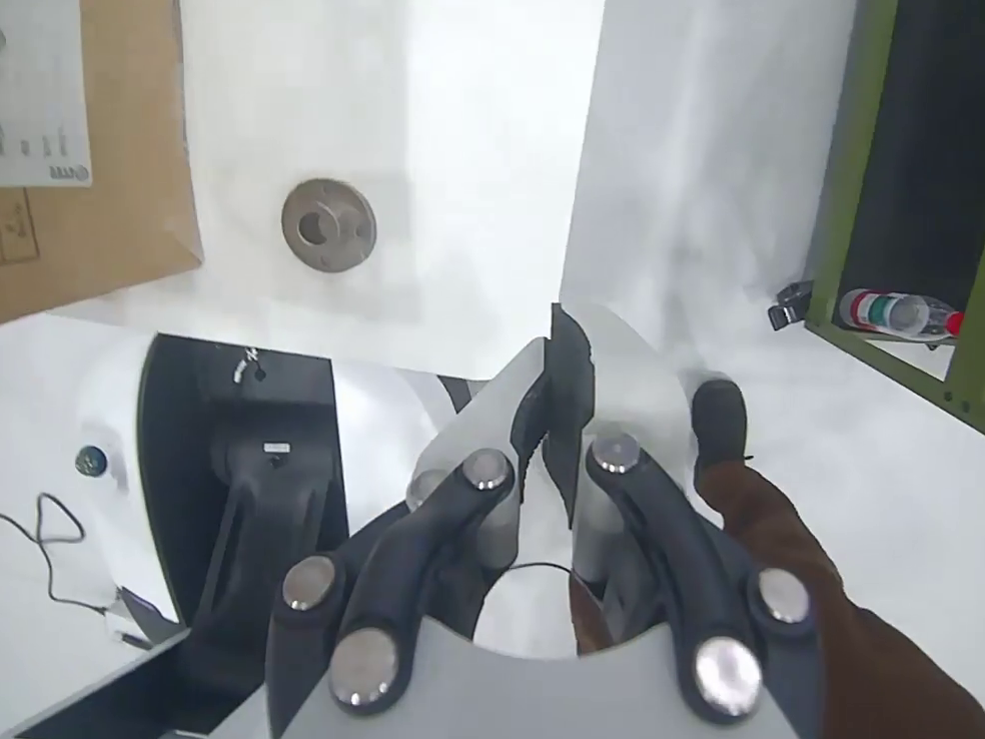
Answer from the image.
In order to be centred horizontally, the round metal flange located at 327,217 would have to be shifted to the right.
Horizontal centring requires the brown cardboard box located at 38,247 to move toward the right.
